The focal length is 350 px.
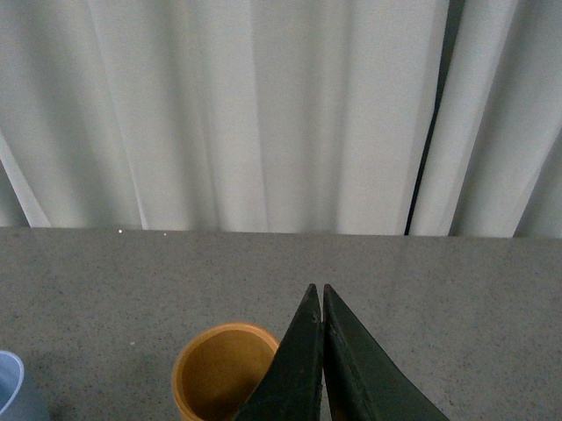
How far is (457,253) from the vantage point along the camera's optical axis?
54.8 centimetres

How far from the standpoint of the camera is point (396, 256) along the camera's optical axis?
1.772 feet

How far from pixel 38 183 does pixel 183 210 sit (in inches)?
9.22

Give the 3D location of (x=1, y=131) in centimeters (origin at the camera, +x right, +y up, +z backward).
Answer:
(-40.3, 12.1, -49.8)

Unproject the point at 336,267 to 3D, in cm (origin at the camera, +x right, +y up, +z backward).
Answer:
(8.2, -7.8, -52.1)

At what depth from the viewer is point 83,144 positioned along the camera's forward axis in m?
0.563

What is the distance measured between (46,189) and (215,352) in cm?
47.0

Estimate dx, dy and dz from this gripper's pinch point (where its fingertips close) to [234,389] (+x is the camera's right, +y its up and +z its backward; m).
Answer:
(-0.049, -0.129, -0.199)

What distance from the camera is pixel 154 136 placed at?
0.508m

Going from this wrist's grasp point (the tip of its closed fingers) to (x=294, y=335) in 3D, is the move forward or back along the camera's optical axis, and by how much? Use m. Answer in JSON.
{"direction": "back", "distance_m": 0.023}

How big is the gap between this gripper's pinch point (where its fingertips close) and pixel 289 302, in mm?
372

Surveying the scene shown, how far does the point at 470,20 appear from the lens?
0.420m

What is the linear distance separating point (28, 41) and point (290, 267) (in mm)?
468

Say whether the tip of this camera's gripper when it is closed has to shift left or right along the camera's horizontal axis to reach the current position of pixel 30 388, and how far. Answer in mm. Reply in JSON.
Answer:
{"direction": "left", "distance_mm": 200}

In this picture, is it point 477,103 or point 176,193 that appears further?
point 176,193

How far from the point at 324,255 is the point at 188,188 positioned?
0.248 meters

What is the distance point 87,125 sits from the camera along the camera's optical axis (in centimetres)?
55.2

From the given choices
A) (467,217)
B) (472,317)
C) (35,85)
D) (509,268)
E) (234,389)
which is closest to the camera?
(234,389)

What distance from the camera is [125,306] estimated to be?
18.01 inches

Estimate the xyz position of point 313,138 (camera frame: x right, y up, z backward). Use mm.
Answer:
(48, 117, -533)

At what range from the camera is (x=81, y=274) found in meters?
0.509

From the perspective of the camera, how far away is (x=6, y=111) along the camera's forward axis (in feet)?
1.597

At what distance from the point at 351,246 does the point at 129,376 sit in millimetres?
356

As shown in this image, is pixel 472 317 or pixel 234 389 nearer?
pixel 234 389

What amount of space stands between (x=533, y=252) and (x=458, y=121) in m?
0.253

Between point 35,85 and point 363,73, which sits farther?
point 35,85

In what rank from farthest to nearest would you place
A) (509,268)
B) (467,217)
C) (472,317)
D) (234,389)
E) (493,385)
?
(467,217) → (509,268) → (472,317) → (493,385) → (234,389)
